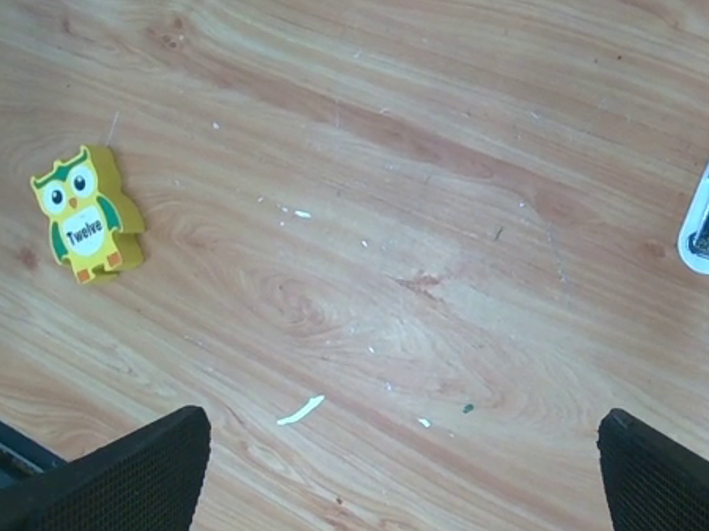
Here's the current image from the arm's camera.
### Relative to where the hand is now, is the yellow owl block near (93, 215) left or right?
left

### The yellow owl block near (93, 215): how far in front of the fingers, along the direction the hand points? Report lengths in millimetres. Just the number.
213

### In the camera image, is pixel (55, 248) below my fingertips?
no

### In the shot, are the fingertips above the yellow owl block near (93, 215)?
no

